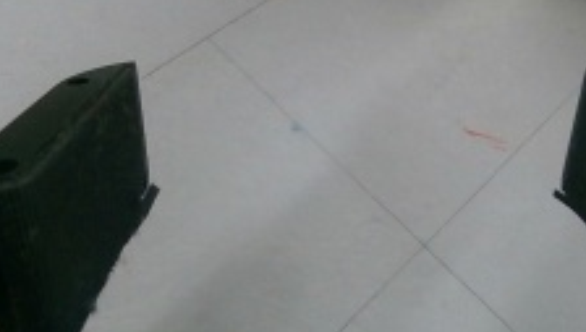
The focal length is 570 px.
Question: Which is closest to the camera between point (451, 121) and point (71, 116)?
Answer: point (71, 116)

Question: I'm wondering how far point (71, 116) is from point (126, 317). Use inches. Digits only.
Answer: 2.7

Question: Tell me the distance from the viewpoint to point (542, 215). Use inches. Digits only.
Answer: 6.3

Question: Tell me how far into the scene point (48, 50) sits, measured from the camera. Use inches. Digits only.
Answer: 6.8

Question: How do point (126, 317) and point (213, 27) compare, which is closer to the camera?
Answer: point (126, 317)

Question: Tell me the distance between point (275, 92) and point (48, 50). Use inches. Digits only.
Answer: 2.7

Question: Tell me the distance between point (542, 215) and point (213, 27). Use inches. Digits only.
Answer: 4.6

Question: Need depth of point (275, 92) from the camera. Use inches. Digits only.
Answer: 6.8

